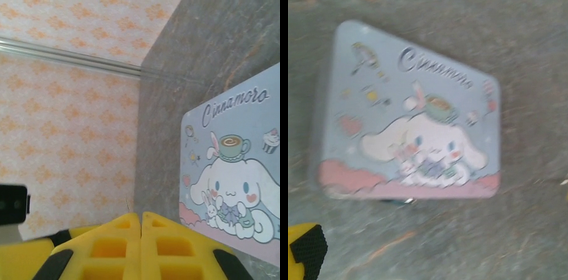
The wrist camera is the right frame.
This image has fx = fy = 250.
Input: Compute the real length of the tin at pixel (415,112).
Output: 184 mm.
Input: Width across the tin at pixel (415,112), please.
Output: 131 mm.
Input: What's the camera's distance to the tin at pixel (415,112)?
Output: 206 mm.
